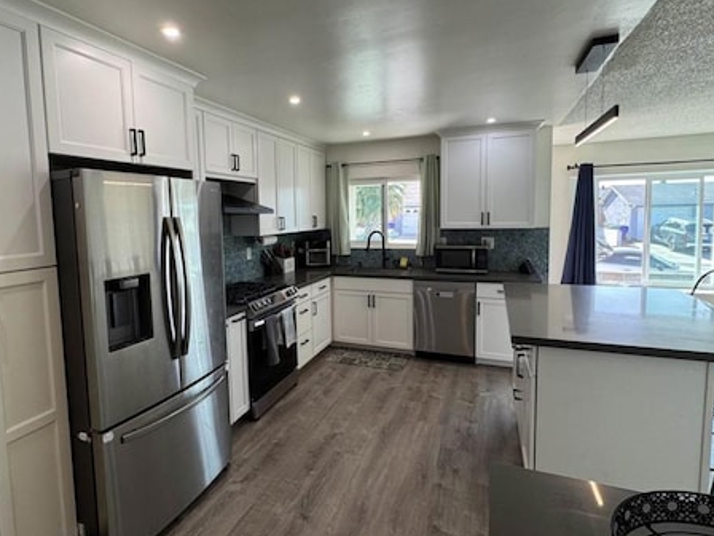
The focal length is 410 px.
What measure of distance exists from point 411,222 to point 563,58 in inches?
108

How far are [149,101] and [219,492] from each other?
2.24m

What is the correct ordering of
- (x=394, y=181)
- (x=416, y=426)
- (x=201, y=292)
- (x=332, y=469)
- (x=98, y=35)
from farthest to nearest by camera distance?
(x=394, y=181)
(x=416, y=426)
(x=332, y=469)
(x=201, y=292)
(x=98, y=35)

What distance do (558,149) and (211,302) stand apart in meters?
5.56

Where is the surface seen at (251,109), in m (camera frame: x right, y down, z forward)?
(-0.88, -1.31, 3.26)

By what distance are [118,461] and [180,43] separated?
2006mm

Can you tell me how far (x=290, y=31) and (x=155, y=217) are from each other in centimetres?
111

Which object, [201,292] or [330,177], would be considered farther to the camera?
[330,177]

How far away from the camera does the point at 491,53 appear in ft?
7.80

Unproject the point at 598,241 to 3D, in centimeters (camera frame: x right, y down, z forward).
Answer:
(332, -39, 621)

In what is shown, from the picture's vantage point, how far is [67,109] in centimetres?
166

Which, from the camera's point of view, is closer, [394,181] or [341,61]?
[341,61]

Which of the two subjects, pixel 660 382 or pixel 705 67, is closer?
pixel 660 382

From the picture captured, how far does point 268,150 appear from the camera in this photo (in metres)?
3.84

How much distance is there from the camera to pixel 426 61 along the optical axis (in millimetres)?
2440

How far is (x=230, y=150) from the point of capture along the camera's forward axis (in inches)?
128

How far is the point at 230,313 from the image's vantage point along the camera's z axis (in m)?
2.87

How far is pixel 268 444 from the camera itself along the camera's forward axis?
289 cm

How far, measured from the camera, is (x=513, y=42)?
7.29 feet

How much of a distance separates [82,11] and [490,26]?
72.3 inches

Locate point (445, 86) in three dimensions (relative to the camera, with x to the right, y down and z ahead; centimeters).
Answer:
(61, -130, 298)

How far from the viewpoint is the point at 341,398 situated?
3.64m

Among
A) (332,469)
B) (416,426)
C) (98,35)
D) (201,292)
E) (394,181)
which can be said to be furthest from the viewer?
(394,181)
